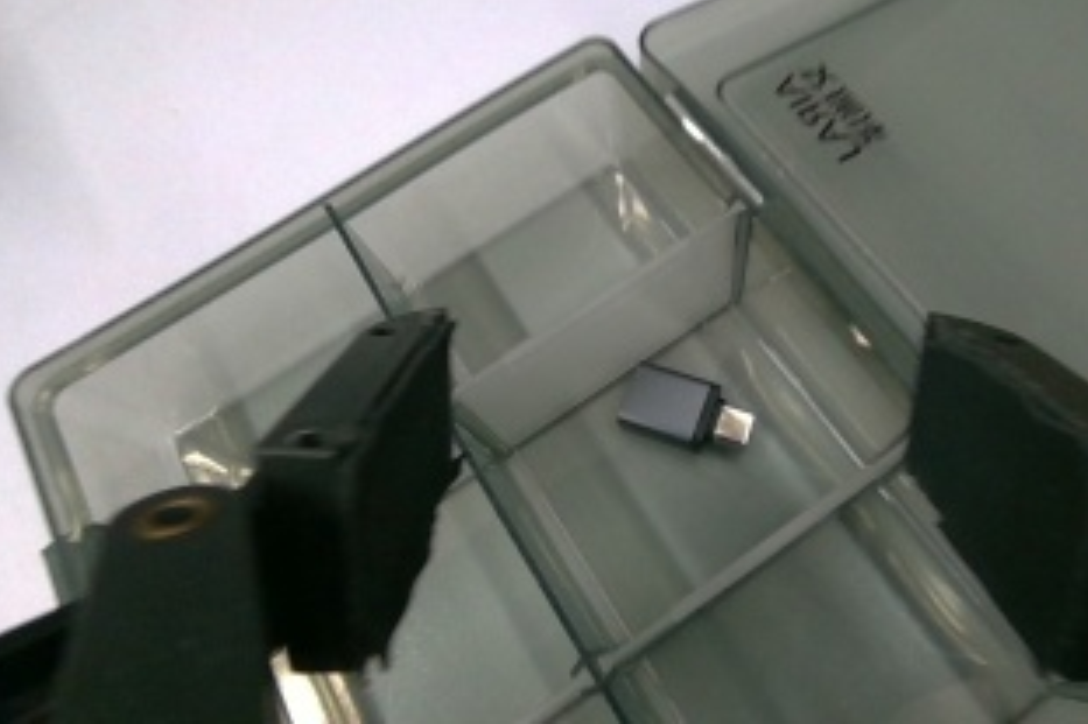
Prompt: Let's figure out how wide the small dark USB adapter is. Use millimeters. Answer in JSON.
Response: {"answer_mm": 14}

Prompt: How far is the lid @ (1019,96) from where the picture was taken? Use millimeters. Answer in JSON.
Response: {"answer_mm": 180}

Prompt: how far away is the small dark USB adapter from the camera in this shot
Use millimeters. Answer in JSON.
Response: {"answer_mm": 157}

